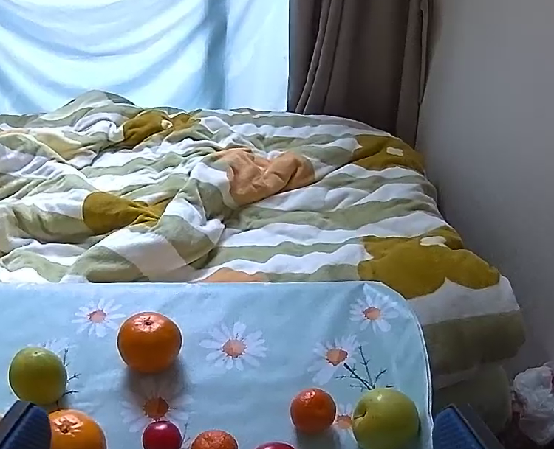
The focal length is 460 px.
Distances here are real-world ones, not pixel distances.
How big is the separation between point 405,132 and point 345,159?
17.95 inches

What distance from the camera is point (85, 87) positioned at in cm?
151.0

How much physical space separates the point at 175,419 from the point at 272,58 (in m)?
1.452

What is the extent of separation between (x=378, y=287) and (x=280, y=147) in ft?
2.539

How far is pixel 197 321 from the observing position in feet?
1.457

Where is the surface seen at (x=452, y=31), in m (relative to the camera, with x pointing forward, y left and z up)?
(1.149, -0.505, 0.562)

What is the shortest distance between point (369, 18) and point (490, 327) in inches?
43.94

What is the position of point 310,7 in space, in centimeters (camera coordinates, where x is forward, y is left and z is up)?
(133.9, -11.8, 70.0)

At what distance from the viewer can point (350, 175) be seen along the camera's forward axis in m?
1.074

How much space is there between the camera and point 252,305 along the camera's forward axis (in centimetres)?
46.8

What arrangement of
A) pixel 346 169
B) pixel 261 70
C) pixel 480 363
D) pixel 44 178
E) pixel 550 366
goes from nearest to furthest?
1. pixel 480 363
2. pixel 550 366
3. pixel 44 178
4. pixel 346 169
5. pixel 261 70

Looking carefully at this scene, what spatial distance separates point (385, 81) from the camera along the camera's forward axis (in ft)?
4.814

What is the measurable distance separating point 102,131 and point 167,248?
610 mm

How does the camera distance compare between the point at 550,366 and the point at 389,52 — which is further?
the point at 389,52

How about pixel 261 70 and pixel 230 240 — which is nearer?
pixel 230 240

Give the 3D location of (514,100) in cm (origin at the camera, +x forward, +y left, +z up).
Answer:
(90.1, -53.7, 29.2)

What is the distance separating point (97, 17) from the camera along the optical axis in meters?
1.393

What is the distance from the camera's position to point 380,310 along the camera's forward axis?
472 mm

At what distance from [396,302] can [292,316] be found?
11.4 cm

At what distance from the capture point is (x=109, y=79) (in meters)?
1.512

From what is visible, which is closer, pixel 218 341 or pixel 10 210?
pixel 218 341

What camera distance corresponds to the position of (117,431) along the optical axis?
1.087ft

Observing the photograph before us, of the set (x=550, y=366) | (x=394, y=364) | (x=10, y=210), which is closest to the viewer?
(x=394, y=364)
